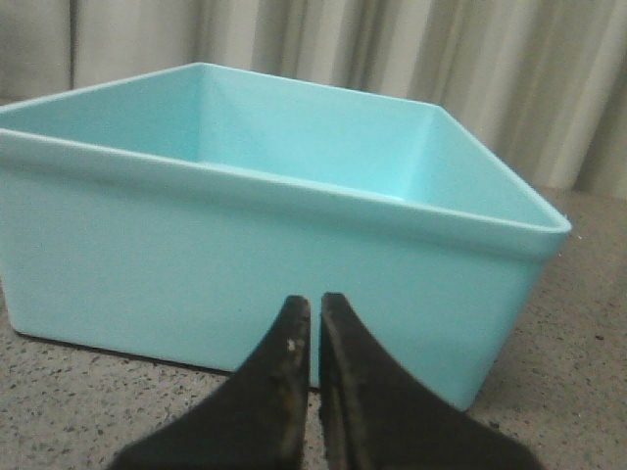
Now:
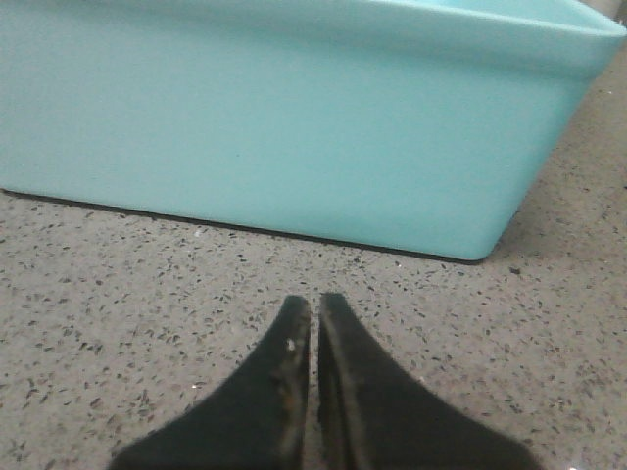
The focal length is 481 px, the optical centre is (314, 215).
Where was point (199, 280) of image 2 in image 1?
hidden
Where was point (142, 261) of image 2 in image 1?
[140, 409]
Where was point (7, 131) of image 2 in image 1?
[32, 282]
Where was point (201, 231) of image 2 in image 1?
[198, 378]
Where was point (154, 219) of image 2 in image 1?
[155, 365]
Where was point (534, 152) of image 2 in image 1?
[503, 319]
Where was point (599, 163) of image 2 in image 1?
[570, 310]
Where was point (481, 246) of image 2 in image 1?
[462, 400]
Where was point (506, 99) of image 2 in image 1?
[475, 275]
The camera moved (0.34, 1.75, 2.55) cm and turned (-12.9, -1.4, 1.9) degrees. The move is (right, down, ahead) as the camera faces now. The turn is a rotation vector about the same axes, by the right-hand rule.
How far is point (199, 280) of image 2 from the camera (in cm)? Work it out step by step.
Match in image 1: hidden, so can't triangulate
Estimated depth ≈ 19.3 cm
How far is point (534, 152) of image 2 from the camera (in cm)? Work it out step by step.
Match in image 1: (503, 319)
Lens distortion: small
Corrected for the turn = (503, 319) rotated by (12.9, 1.4, -1.9) degrees = (514, 203)
Disparity in y = 203 - 152 = 51 px
Pixels from centre = 203 - 215 = -12 px
Depth = (focal length * move down - pixels from centre * move ahead) / disparity = (481 * 1.75 - (-12) * 2.55) / 51 = (841.75 - (-30.6)) / 51 = 872.35 / 51 = 17.1 cm
